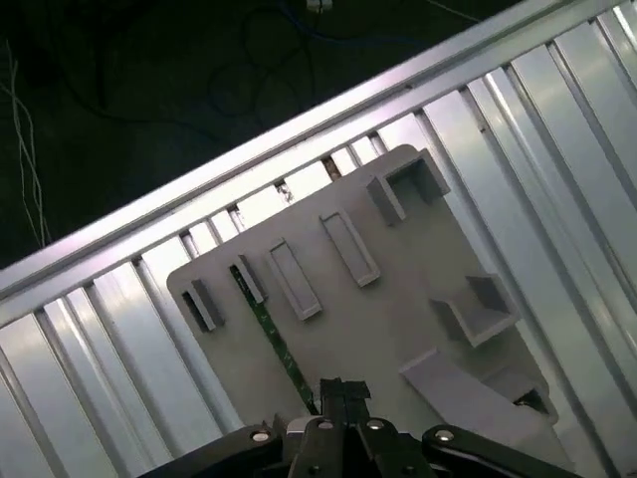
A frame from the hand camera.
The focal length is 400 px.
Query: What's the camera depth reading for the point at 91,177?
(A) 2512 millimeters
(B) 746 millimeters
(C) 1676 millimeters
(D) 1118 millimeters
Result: D
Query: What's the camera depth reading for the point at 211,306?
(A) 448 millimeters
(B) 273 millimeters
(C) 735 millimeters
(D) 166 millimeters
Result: B
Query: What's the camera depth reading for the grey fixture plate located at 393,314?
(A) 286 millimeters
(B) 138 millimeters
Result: A
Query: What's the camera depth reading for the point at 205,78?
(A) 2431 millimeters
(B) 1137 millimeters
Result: B
